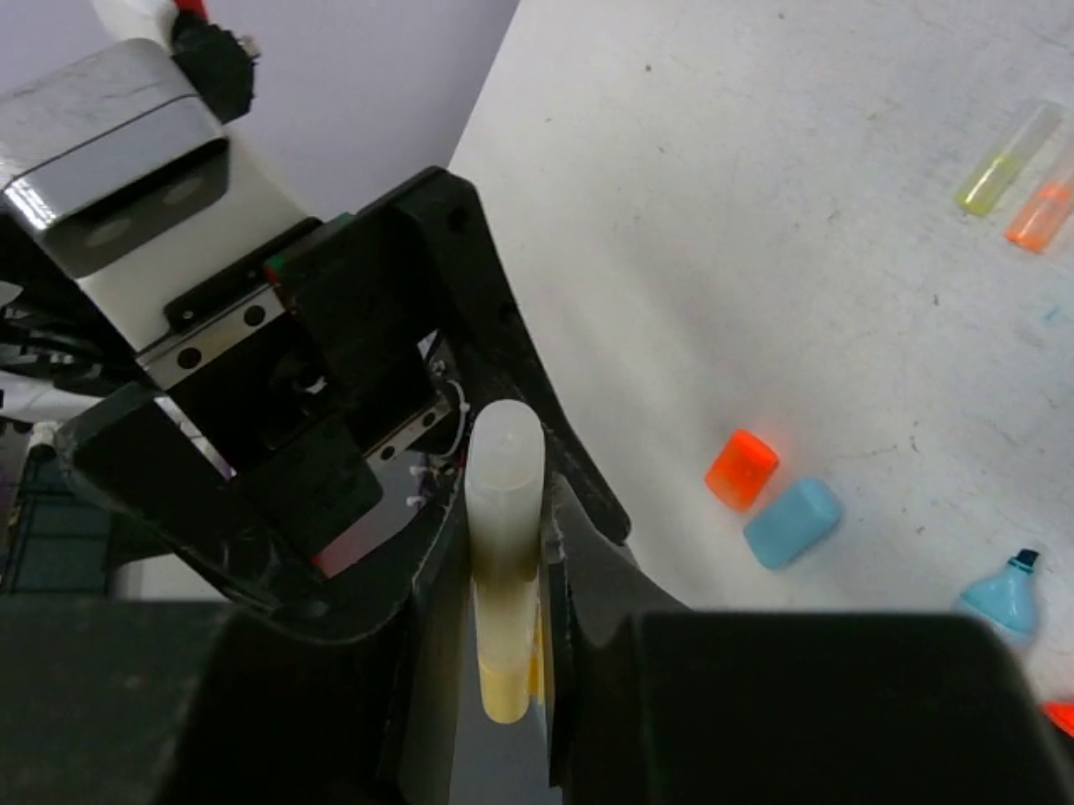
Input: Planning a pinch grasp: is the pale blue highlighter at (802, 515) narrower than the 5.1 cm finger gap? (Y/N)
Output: Y.
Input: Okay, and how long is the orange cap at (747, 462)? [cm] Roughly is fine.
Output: Roughly 3 cm.
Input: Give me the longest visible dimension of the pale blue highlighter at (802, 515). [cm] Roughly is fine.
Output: Roughly 4 cm.
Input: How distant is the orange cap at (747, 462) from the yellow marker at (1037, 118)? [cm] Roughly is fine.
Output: Roughly 17 cm.
